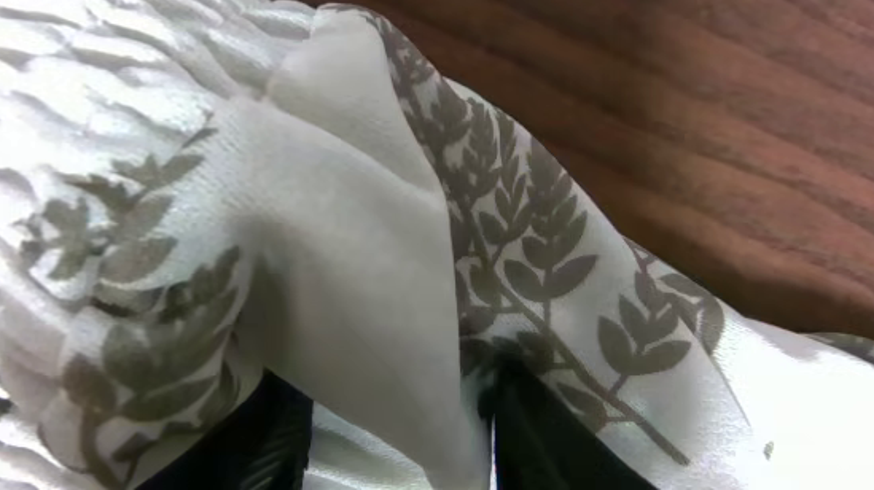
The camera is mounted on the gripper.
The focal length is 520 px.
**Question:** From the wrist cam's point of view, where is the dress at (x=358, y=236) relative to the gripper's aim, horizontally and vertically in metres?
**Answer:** Left by 0.004 m / up by 0.034 m

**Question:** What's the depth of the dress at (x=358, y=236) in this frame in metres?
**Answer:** Around 0.078 m

